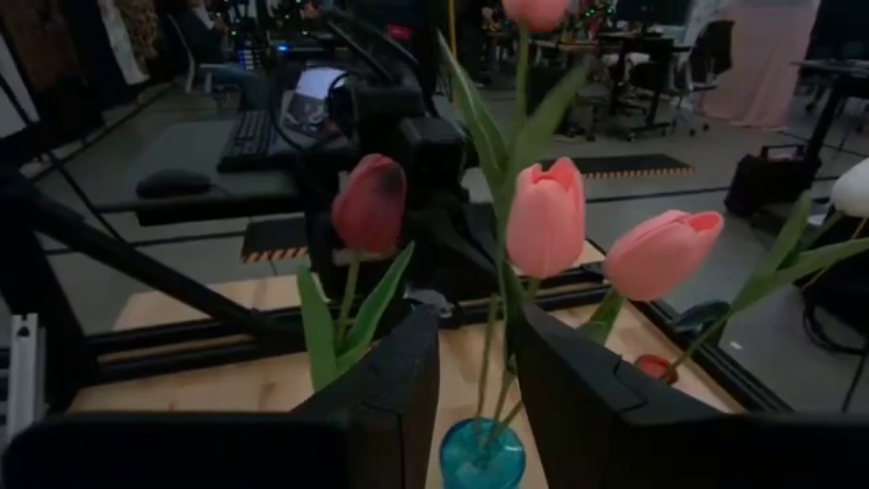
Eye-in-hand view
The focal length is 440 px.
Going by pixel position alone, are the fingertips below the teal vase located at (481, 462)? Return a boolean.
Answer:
False
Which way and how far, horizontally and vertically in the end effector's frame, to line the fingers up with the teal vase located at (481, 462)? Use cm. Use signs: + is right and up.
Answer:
+2.2, -21.8
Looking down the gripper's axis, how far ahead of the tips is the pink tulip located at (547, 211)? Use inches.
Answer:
3.1
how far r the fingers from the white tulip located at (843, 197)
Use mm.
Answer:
343
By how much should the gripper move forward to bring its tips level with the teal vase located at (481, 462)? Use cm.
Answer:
16.1
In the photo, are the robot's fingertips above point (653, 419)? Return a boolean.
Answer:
True
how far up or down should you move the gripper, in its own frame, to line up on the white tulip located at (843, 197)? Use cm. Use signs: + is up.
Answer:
-2.0
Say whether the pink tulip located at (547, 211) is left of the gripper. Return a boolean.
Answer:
False
